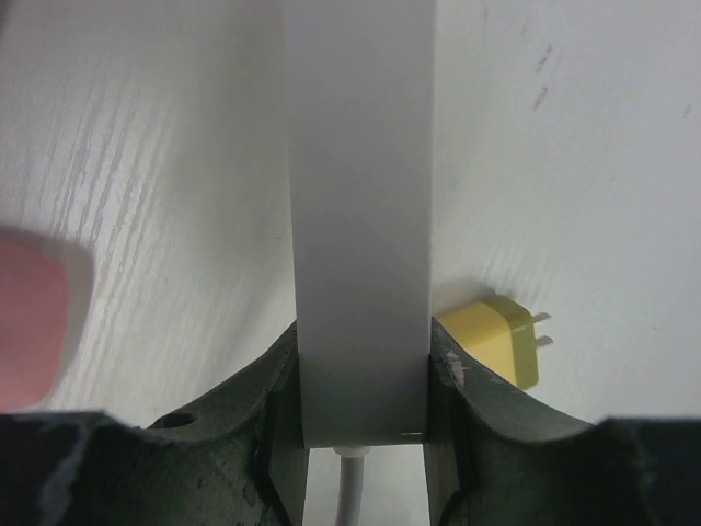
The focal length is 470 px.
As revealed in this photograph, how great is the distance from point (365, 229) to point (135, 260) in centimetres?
10.6

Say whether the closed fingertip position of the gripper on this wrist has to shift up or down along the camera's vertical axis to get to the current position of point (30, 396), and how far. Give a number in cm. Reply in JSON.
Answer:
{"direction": "down", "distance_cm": 2.1}

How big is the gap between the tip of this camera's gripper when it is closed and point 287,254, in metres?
0.051

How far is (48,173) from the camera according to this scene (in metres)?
0.154

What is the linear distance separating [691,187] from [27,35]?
0.292 m

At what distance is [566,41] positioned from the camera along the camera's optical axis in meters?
0.193

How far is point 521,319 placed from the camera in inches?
7.83

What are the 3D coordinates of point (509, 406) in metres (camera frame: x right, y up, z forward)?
(0.027, -0.024, 0.077)

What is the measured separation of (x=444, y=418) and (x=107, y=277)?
13.0cm

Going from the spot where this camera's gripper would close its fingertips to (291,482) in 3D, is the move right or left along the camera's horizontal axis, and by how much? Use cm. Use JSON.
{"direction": "left", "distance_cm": 1.8}

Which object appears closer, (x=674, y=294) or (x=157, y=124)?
(x=157, y=124)

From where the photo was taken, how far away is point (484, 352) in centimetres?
19.3

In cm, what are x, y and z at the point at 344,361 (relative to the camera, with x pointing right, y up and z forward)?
(-0.1, -2.2, 10.8)

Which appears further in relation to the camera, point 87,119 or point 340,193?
point 87,119

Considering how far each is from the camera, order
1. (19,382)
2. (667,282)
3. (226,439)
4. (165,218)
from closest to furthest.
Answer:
(226,439)
(19,382)
(165,218)
(667,282)

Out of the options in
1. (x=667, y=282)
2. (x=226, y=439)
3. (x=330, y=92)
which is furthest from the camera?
(x=667, y=282)

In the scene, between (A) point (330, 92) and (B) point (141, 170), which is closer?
(A) point (330, 92)

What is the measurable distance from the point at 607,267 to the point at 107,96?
23.2 cm

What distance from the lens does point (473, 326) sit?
19.8 cm

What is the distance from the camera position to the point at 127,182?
16.1 centimetres

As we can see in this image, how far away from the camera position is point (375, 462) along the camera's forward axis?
0.230 metres

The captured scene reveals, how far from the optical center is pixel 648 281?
9.81 inches

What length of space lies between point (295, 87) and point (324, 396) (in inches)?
2.66

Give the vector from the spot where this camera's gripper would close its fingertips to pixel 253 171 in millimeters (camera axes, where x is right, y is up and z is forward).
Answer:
(-40, 52, 23)

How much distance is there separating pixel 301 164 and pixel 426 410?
0.063 metres

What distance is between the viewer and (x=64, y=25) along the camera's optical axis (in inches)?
5.67

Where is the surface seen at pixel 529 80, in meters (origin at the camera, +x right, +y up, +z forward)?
(0.075, 0.076, 0.193)
